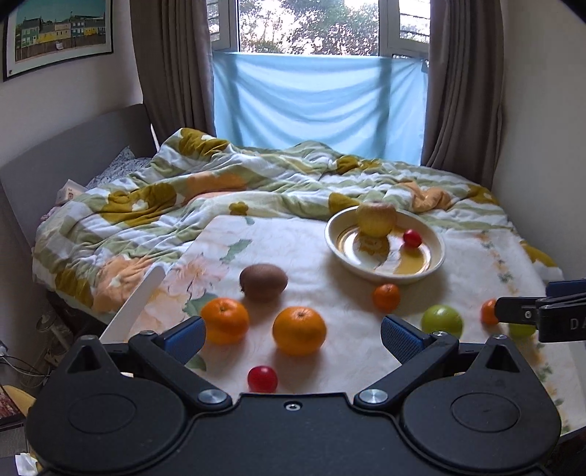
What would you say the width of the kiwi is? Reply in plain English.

From the image, the width of the kiwi is estimated at 6.1 cm.

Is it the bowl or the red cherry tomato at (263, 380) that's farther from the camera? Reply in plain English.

From the camera's viewpoint, the farther of the bowl and the red cherry tomato at (263, 380) is the bowl.

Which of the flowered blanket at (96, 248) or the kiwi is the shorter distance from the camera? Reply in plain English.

Of the flowered blanket at (96, 248) and the kiwi, nearest the camera position is the kiwi.

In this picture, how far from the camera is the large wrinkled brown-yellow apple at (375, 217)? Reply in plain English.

Seen from the camera, the large wrinkled brown-yellow apple at (375, 217) lies at a depth of 42.0 cm.

